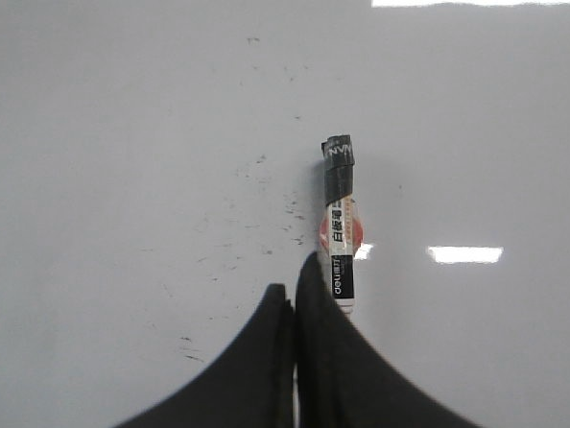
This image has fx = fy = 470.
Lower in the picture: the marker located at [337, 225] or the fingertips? The fingertips.
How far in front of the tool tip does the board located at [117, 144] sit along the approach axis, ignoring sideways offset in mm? About 248 mm.
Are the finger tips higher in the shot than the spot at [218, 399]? Yes.
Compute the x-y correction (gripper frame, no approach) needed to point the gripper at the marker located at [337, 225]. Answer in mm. 28 mm to the right, then 46 mm down.
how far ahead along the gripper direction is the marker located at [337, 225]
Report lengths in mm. About 190 mm.
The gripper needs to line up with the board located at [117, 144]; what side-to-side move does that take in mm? 129 mm to the left.
